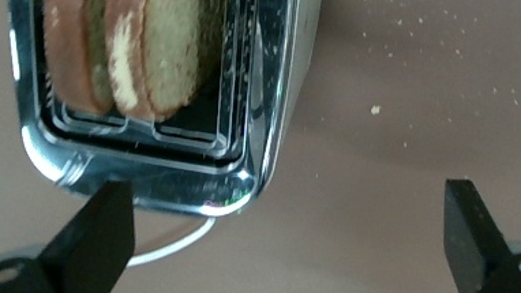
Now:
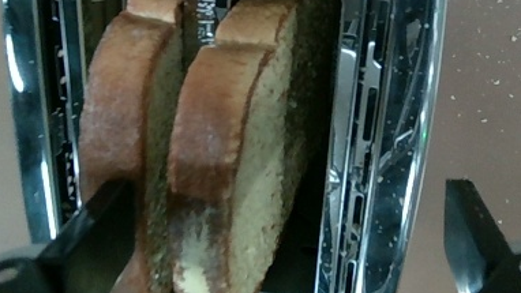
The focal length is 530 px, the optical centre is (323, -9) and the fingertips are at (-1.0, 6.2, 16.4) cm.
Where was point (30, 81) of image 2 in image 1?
out of view
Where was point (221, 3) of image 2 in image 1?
out of view
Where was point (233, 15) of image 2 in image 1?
out of view
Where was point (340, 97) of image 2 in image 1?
out of view
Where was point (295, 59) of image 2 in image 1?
out of view
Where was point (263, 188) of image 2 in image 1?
[178, 32]
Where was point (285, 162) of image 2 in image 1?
[201, 32]
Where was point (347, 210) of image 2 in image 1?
[239, 59]
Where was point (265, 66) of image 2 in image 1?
out of view
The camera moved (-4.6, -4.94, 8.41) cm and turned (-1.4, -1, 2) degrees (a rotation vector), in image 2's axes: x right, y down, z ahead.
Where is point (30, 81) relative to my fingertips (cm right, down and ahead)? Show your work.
Match in image 1: out of view, so can't triangulate
Estimated depth ≈ 18.6 cm
Right of the camera = (x − centre x) × depth ÷ focal length = (30 − 323) × 18.6 ÷ 530 = -10.3 cm
Down from the camera = (y − centre y) × depth ÷ focal length = (81 − (-9)) × 18.6 ÷ 530 = 3.2 cm
Offset = (right, down, depth) − fingertips = (-10.3, 3.2, 18.6) − (-1.0, 6.2, 16.4) = (-9.3, -3.0, 2.2) cm
Would closing now pinch that exact spot? no
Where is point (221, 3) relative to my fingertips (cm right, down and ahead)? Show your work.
Match in image 1: out of view, so can't triangulate
Estimated depth ≈ 16.8 cm
Right of the camera = (x − centre x) × depth ÷ focal length = (221 − 323) × 16.8 ÷ 530 = -3.2 cm
Down from the camera = (y − centre y) × depth ÷ focal length = (3 − (-9)) × 16.8 ÷ 530 = 0.4 cm
Offset = (right, down, depth) − fingertips = (-3.2, 0.4, 16.8) − (-1.0, 6.2, 16.4) = (-2.2, -5.8, 0.4) cm
Would closing now pinch that exact spot? no
